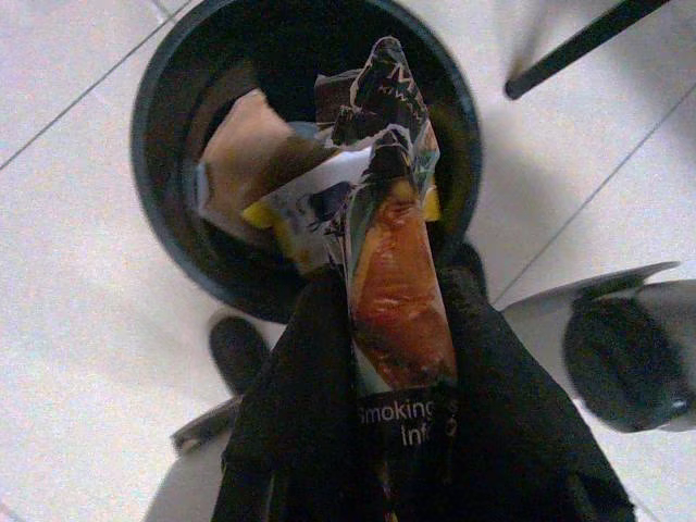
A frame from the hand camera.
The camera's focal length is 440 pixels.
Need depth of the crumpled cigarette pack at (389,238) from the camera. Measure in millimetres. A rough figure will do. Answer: 69
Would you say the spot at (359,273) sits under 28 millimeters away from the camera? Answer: No
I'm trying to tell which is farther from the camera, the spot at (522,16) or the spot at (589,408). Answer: spot at (522,16)
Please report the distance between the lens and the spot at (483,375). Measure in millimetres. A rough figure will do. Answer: 61
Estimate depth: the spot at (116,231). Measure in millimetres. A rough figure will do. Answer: 531
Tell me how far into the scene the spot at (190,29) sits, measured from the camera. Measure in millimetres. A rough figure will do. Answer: 297
